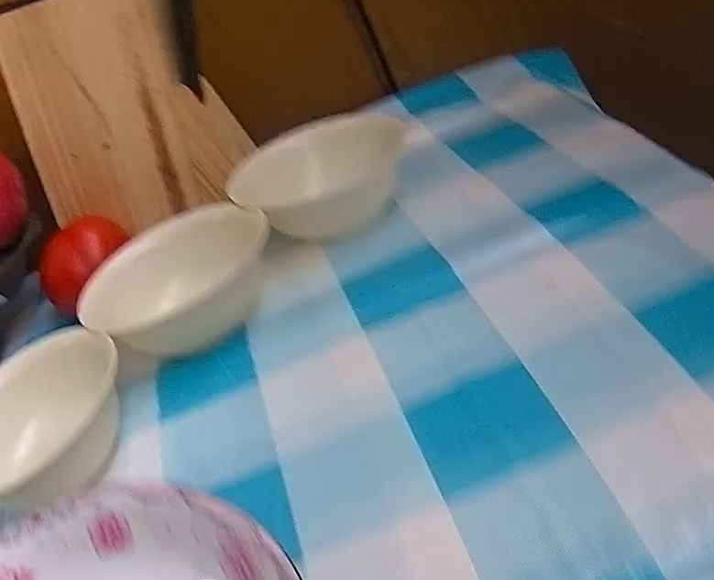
The image puts the spot at (x=589, y=538) at a depth of 20.6 centimetres.
The camera is separated from the spot at (x=526, y=173) by 40.9 centimetres.
In the real scene, the spot at (x=593, y=230) and the spot at (x=526, y=173) are separated by 8.0 centimetres, point to point.
The camera's distance to the spot at (x=453, y=194) comes out to 41.4 centimetres.
